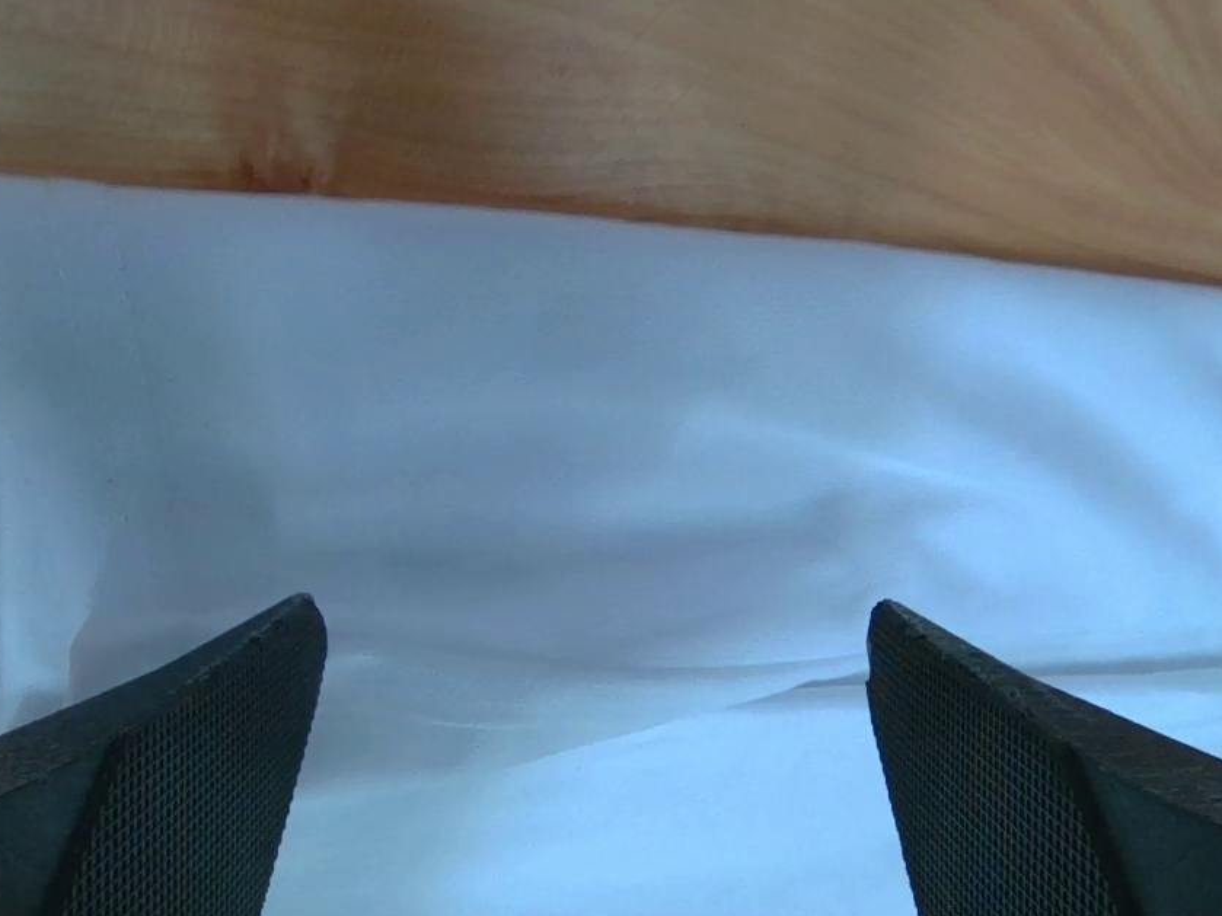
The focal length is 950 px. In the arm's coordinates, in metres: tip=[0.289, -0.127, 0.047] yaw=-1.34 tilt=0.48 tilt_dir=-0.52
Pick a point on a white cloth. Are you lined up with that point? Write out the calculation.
White cloth: at (600, 443)
Where the gripper would land: (524, 497)
Error right in the image ~ 0.015 m
Error up in the image ~ 0.010 m
Image right, in the arm's axes = (cos(yaw), sin(yaw)) = (cos(-1.34), sin(-1.34)) = (0.229, -0.973)
Image up, in the arm's axes = (-sin(yaw), cos(yaw)) = (0.973, 0.229)
Move = error right * image right + error up * image up = 0.015 * (0.229, -0.973) + 0.010 * (0.973, 0.229) = (0.013, -0.012) m
Goal = tip + move = (0.289, -0.127) + (0.013, -0.012) = (0.302, -0.139) m
Distance to move = sqrt(0.013**2 + (-0.012)**2) = 0.018 m
Lined up (within 0.02 m)? 0.018 < 0.02, so yes
